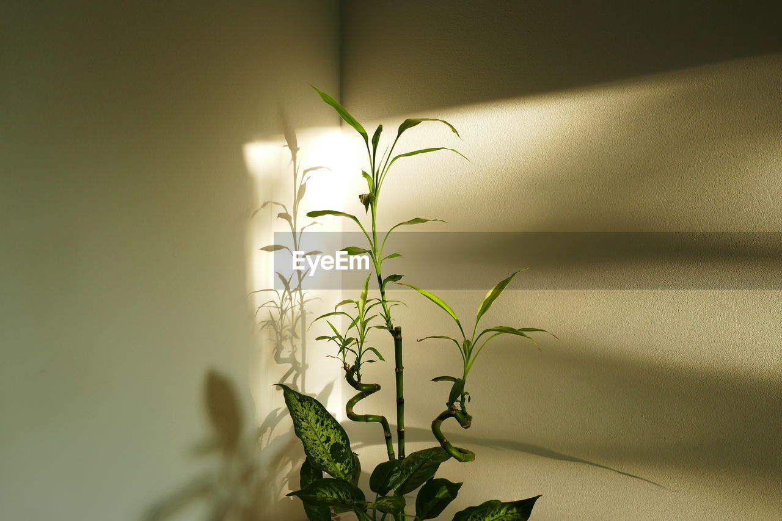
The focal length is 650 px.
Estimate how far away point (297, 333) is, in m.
1.131
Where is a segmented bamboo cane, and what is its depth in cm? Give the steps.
Pixel: (366, 418)
Edge pixels: (346, 367), (394, 457)
Size in pixels = √((394 - 346)² + (457 - 367)²) = 102 px
Actual size ≈ 15.2 cm
Depth = focal length · actual size / size in pixels = 650 · 15.2 / 102 = 96.9 cm
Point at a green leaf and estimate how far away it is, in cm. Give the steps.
Pixel: (320, 435)
Edge pixels: (281, 383), (349, 478)
Size in pixels = √((349 - 281)² + (478 - 383)²) = 117 px
Actual size ≈ 16.1 cm
Depth = focal length · actual size / size in pixels = 650 · 16.1 / 117 = 89.4 cm
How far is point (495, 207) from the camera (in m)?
1.055
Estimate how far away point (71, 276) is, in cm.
80.5
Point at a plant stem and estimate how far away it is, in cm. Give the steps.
Pixel: (399, 389)
Edge pixels: (397, 325), (402, 459)
Size in pixels = √((402 - 397)² + (459 - 325)²) = 134 px
Actual size ≈ 19.2 cm
Depth = focal length · actual size / size in pixels = 650 · 19.2 / 134 = 93.1 cm
